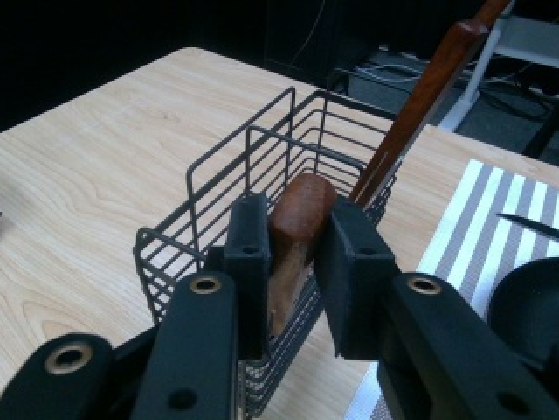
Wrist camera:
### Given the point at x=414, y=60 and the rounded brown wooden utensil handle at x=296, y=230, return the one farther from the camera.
the point at x=414, y=60

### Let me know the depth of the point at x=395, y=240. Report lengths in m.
0.371 metres

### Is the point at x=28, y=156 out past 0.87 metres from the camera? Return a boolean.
false

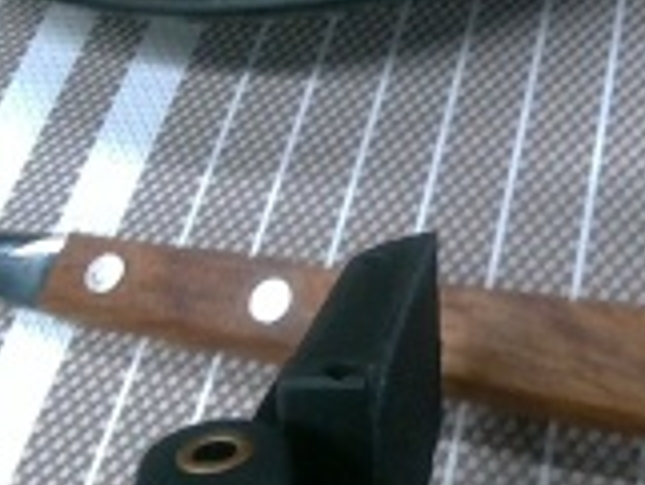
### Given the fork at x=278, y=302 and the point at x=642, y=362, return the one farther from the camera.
the fork at x=278, y=302

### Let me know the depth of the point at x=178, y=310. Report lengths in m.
0.130 metres

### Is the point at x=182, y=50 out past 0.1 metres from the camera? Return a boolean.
true

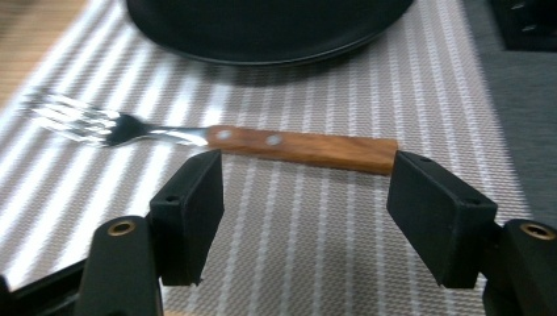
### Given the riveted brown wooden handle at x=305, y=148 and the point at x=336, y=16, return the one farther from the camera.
the point at x=336, y=16

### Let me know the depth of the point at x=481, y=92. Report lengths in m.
0.164 metres

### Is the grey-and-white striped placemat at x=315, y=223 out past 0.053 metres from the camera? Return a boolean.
true

